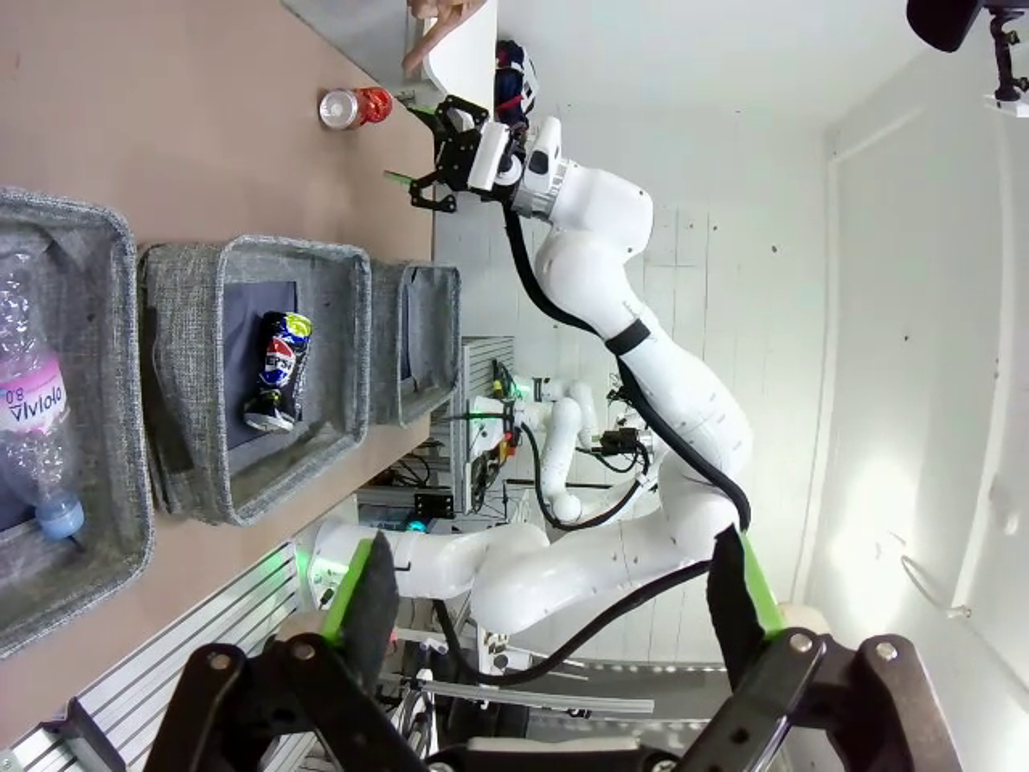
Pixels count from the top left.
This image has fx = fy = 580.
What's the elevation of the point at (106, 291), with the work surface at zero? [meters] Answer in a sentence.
The point at (106, 291) is 0.05 metres above the work surface.
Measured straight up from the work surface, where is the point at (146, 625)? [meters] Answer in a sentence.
Measured up from the work surface, the point at (146, 625) is at 0.00 metres.
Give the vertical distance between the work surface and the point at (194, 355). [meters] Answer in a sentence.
Relative to the work surface, the height of the point at (194, 355) is 0.07 metres.
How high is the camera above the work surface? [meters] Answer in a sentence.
The camera is 0.35 metres above the work surface.
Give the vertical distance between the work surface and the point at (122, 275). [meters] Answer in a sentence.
Measured up from the work surface, the point at (122, 275) is at 0.07 metres.
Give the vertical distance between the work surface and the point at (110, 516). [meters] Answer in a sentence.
The point at (110, 516) is 0.04 metres above the work surface.
